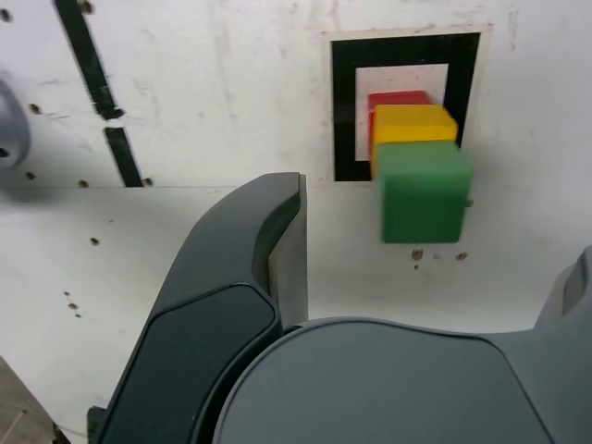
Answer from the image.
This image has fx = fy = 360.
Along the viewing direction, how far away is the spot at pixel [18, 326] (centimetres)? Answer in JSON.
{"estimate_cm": 46}
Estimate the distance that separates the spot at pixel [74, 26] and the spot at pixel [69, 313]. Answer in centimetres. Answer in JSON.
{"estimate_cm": 33}
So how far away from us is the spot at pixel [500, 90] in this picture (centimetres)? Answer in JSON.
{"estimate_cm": 25}
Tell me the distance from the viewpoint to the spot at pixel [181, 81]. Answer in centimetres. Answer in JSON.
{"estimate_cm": 27}
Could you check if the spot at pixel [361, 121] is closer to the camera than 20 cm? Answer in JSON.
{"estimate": false}
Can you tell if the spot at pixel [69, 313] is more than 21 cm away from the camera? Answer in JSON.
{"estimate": true}
